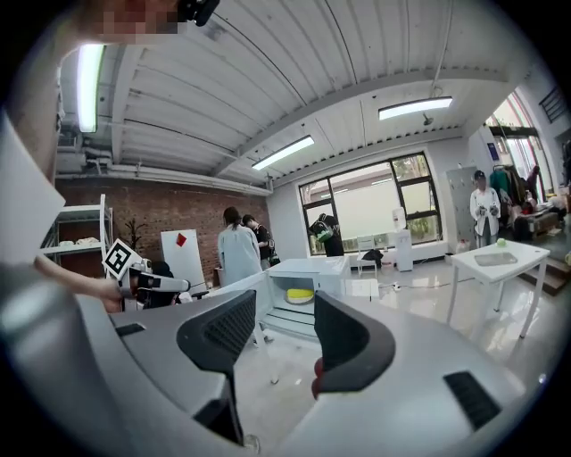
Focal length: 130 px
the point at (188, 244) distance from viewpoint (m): 1.76
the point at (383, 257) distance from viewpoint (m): 2.37
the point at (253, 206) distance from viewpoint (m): 3.98
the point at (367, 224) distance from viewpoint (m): 3.15
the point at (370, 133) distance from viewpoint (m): 2.14
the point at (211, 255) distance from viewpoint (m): 2.63
